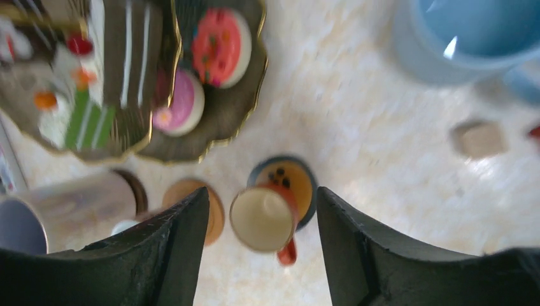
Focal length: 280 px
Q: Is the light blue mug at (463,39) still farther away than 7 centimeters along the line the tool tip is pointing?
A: yes
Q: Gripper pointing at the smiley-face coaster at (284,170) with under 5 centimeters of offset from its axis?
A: no
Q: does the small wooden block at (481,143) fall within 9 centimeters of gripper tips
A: no
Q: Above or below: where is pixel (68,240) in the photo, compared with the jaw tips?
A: below
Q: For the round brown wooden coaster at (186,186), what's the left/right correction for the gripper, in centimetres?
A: left: 10.0
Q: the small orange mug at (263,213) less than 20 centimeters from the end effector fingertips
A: yes
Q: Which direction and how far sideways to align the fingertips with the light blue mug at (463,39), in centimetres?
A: right: 16.5
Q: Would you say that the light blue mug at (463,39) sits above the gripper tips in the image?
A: yes
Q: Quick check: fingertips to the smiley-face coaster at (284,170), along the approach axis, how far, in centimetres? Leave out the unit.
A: 10.0
